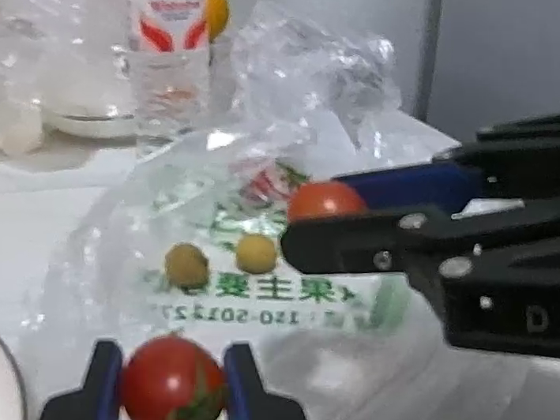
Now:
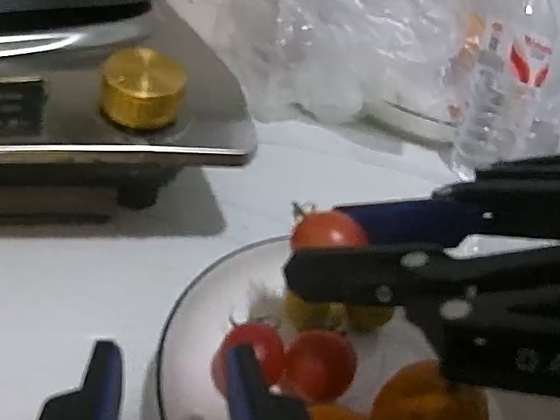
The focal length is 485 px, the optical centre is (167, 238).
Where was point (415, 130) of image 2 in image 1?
[103, 134]
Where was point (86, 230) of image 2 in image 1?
out of view
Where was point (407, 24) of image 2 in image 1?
[21, 45]
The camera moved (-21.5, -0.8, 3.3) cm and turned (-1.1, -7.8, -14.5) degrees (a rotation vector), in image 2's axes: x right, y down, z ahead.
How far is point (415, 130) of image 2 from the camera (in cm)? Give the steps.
In image 1: (103, 134)
Lens distortion: too large to triangulate
Estimated depth ≈ 43.0 cm
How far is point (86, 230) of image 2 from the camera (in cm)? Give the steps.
In image 1: out of view, so can't triangulate
Estimated depth ≈ 26.5 cm
